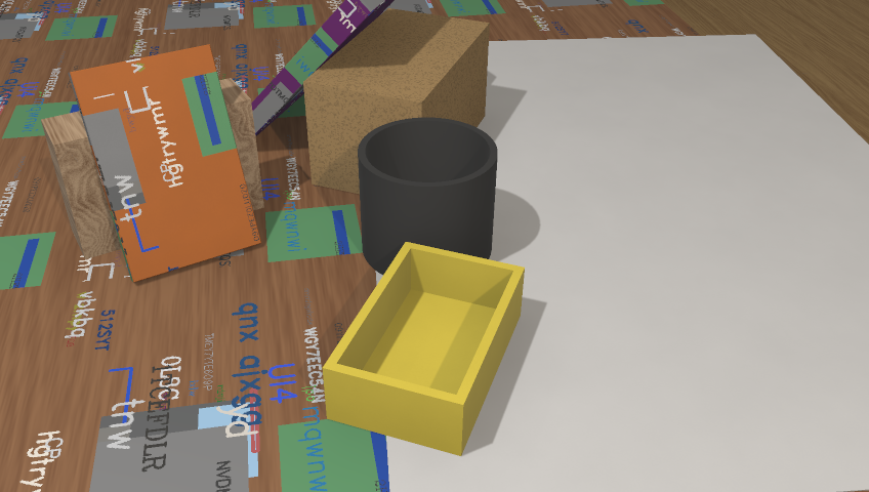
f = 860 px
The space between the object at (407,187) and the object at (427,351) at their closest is 0.5 cm.
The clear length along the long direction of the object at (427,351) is 9.5 cm.
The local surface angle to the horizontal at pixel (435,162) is 90 degrees.
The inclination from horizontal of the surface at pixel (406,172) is 90 degrees.
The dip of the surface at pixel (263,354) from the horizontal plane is 0 degrees.
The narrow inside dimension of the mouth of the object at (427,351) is 5.7 cm.
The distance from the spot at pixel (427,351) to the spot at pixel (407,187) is 8.6 cm.
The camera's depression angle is 36 degrees.
